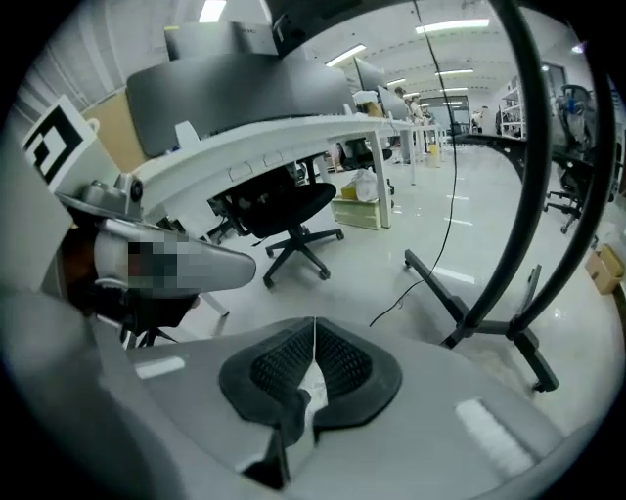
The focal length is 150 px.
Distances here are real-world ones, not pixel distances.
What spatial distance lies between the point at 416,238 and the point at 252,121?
3.359ft

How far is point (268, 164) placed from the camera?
390 mm

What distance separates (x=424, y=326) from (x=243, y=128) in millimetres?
856

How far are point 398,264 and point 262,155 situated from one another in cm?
79.8

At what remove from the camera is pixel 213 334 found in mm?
695

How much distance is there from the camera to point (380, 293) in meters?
0.65

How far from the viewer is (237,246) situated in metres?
1.61

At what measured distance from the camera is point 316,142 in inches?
18.30

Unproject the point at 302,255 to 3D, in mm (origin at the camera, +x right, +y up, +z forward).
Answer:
(-99, -65, 1073)

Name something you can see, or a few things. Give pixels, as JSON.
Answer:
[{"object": "cable", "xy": [423, 279]}]

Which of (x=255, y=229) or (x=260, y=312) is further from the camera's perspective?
(x=260, y=312)

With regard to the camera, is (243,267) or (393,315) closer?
(243,267)

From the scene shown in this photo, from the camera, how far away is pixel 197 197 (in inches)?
11.15

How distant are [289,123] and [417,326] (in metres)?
0.82

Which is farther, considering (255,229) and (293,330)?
(255,229)

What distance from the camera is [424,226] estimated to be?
0.92 m

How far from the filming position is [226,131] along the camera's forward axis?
251mm

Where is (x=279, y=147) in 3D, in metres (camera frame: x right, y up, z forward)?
(-0.105, 0.281, 0.366)
